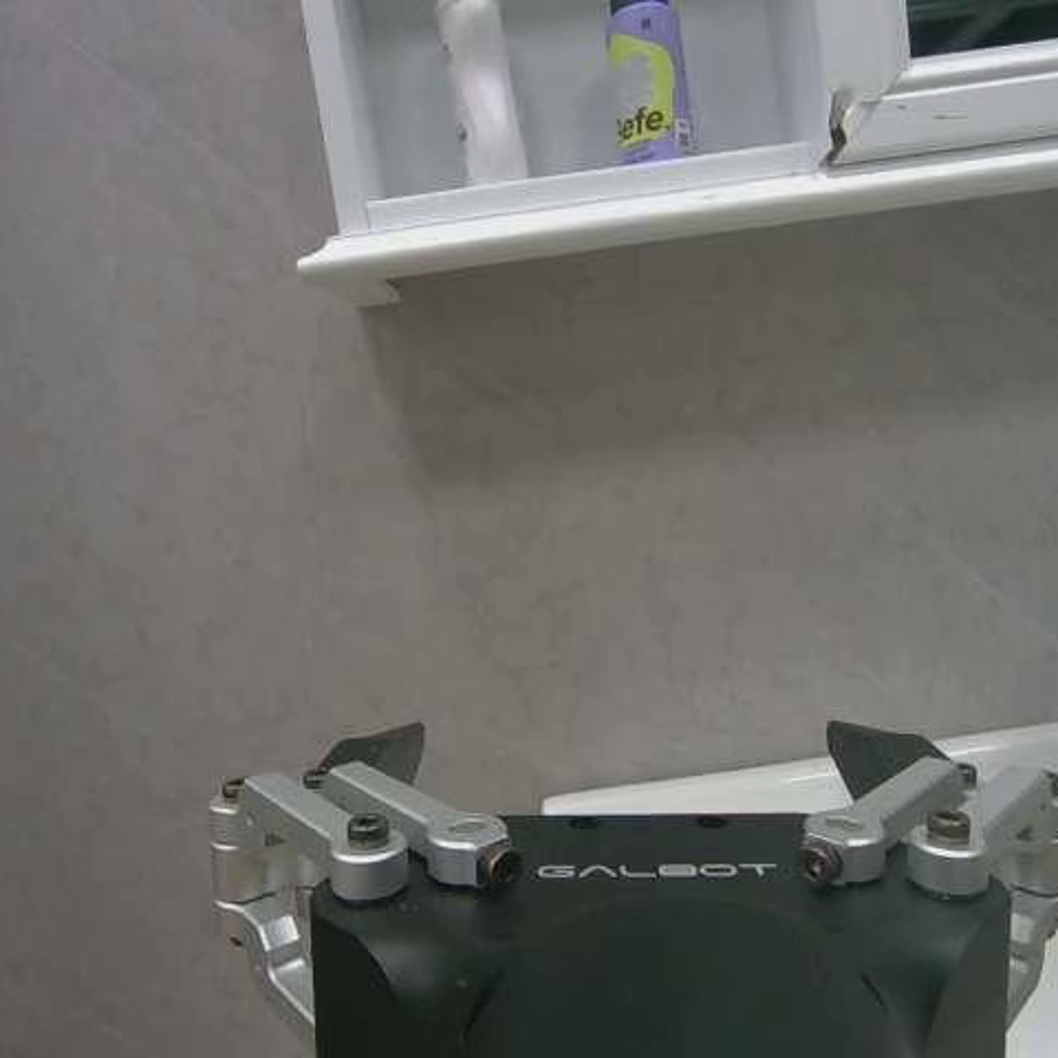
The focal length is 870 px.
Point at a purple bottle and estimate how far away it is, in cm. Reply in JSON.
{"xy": [646, 38], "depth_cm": 49.9}
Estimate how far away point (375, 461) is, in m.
0.61
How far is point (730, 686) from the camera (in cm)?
63.5
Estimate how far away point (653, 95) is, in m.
0.50
